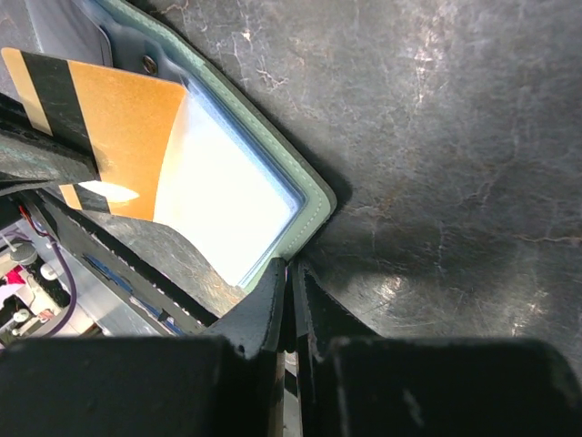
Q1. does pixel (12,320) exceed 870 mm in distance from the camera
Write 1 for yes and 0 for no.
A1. 1

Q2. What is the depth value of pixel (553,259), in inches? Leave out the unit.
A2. 3.2

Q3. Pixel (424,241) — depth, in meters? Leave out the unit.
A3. 0.103

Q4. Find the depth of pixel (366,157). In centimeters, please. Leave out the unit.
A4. 9.9

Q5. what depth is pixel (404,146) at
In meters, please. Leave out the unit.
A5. 0.090

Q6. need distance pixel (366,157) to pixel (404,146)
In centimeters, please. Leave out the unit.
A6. 1.2

